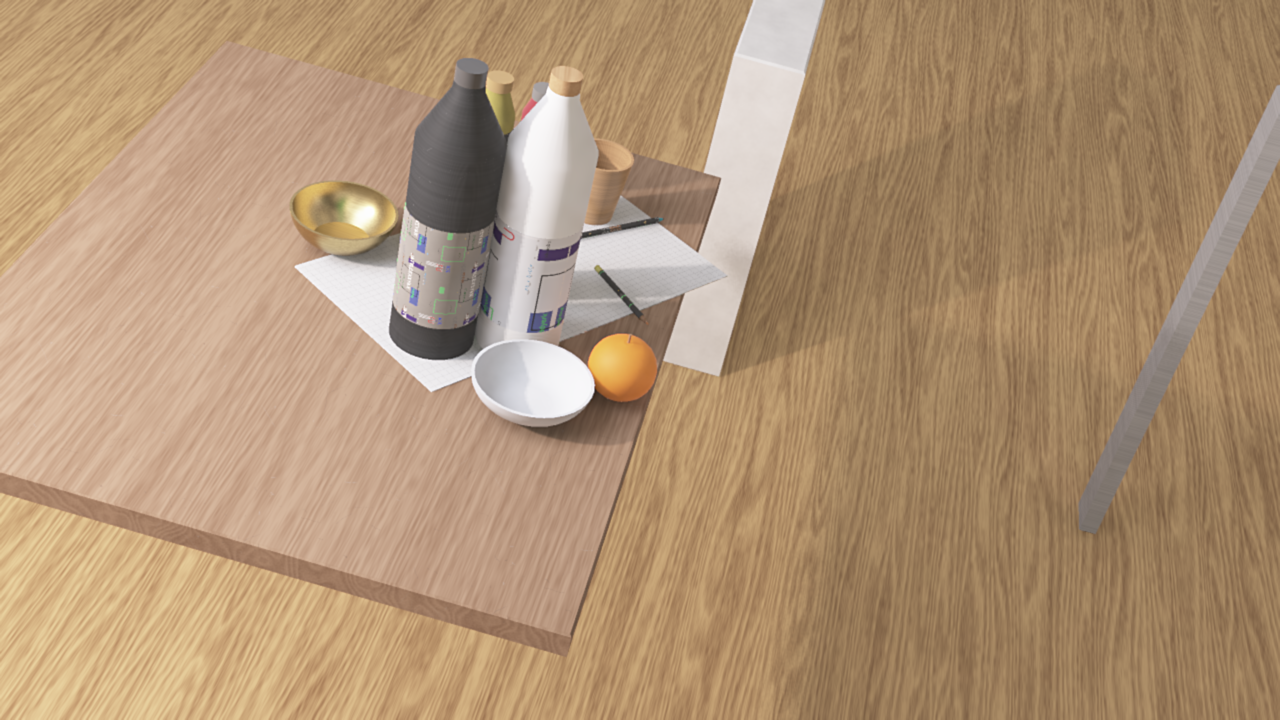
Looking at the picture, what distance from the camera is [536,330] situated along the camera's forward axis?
1701 millimetres

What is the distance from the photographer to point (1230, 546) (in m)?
3.16

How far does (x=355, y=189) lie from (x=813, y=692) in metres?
1.22

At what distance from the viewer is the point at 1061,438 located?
3322 millimetres

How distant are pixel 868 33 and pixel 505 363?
125.37 inches

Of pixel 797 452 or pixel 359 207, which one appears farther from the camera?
pixel 797 452

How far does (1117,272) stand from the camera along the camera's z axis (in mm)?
3882

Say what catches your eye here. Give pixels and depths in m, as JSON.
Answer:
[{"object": "pencil", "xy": [620, 293], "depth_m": 1.848}, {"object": "bottle", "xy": [539, 218], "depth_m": 1.618}]

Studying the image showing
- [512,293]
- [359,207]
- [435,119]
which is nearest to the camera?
[435,119]

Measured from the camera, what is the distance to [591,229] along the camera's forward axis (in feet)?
6.40

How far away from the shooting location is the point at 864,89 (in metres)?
4.37

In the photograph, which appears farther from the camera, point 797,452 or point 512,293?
point 797,452

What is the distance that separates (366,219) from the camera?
185.4 cm

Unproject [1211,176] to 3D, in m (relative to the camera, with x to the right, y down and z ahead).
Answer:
(1.480, -0.475, 4.369)

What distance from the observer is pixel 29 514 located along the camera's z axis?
103.32 inches

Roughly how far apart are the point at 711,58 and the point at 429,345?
2.79 m

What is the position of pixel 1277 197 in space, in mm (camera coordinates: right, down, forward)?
(1643, -419, 4348)

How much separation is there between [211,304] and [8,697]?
94.1 cm
